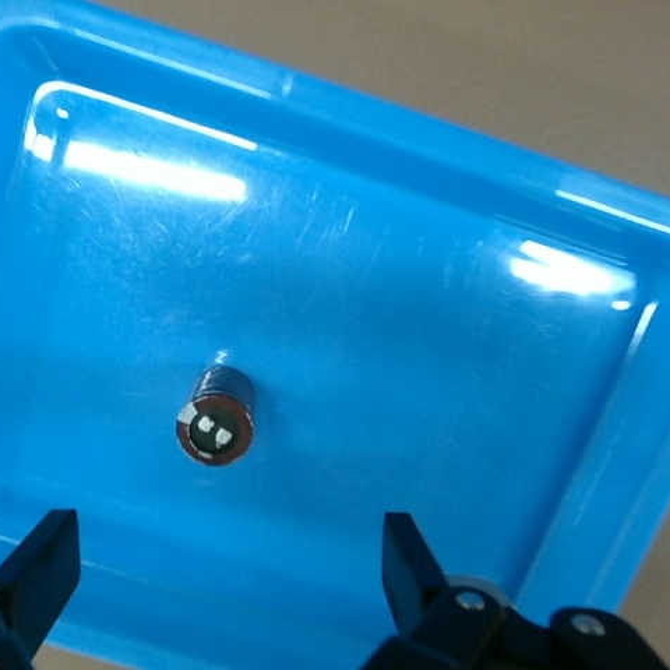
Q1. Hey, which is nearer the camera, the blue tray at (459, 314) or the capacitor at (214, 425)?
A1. Should be the capacitor.

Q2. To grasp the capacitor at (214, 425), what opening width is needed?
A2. Probably around 2.8 centimetres.

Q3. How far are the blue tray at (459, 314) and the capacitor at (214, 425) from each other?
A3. roughly 12.1 centimetres

